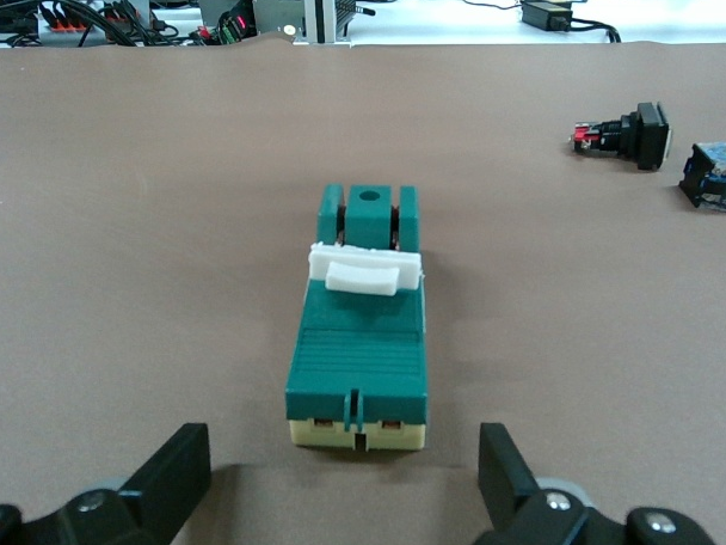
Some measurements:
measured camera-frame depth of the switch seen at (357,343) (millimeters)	152
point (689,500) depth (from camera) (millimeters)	136
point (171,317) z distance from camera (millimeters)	208
